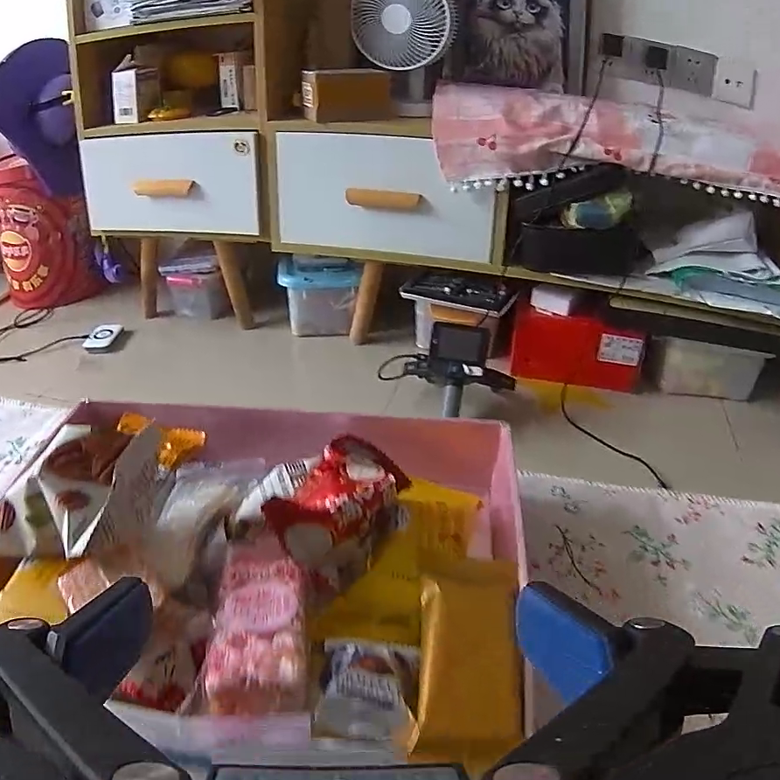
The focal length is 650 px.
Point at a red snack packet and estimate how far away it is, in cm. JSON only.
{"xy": [354, 484], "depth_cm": 26.2}
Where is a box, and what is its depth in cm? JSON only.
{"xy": [335, 94], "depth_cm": 92.8}
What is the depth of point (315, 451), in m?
0.363
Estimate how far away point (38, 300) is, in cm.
135.0
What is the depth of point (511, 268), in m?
1.004
